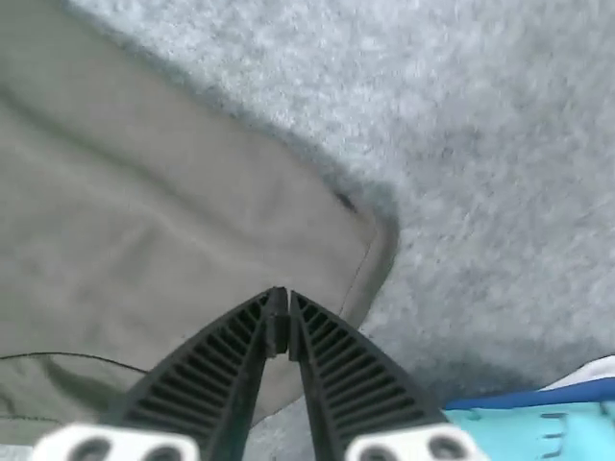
I want to know how far point 360,431 is from the camera. Answer in a sentence.
=> Point 360,431 sits about 3.2 inches away.
4 inches: is point 553,117 farther than that from the camera?
=> Yes
Tell me if point 194,31 is nearer to the camera than 5 inches.
=> No
checking depth order, point 594,408 or point 508,332 nearer the camera? Answer in a sentence.
=> Point 594,408 is in front.
depth of point 58,268
Tell me briefly.
=> About 8.1 inches.
At what distance from the camera does point 69,151 appear? Tell me briefly.
=> 7.6 inches from the camera.
Estimate the true distance between point 194,31 and point 508,332. Answer in a sentence.
=> I get 8.3 inches.
